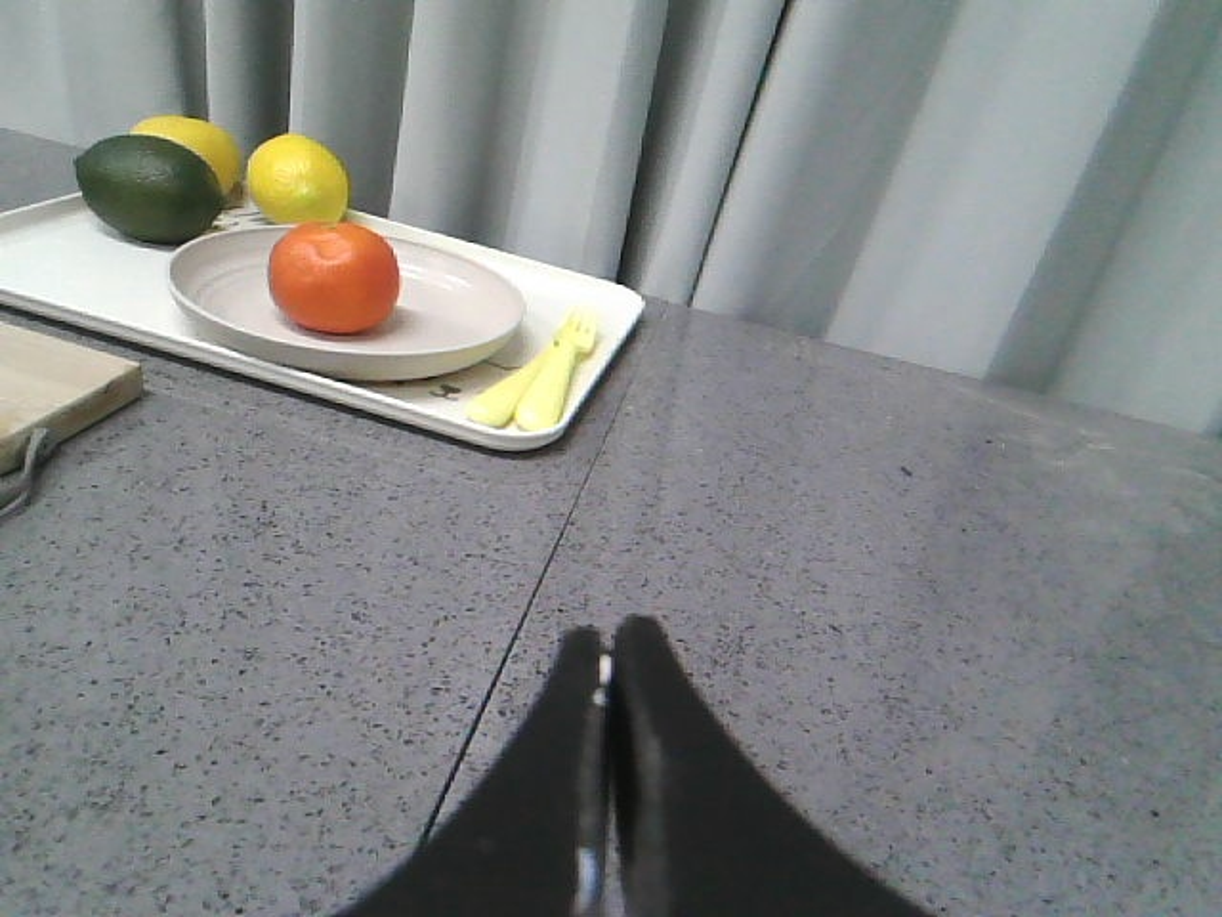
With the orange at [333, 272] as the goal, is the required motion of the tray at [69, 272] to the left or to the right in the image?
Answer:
right
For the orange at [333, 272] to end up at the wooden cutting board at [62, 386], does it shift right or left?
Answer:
left
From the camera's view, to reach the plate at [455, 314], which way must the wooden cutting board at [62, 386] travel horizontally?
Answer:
right
